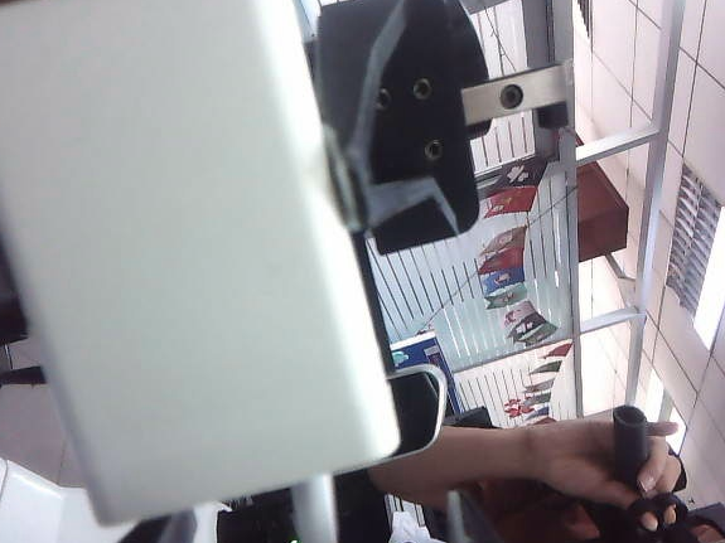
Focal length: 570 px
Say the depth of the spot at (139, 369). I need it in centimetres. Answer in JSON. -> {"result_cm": 8.1}
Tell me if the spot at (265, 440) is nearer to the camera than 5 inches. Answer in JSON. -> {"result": true}
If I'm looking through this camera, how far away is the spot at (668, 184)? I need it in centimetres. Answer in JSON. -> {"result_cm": 265.6}
